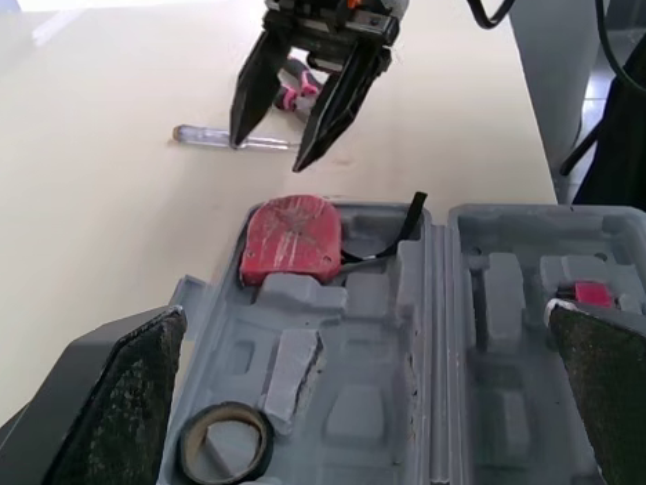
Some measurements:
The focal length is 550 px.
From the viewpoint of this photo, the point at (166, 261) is 35.9 centimetres away.
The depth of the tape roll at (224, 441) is 24.7 centimetres.
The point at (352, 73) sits 29.6 centimetres from the camera.
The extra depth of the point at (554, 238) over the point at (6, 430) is 26.9 centimetres.
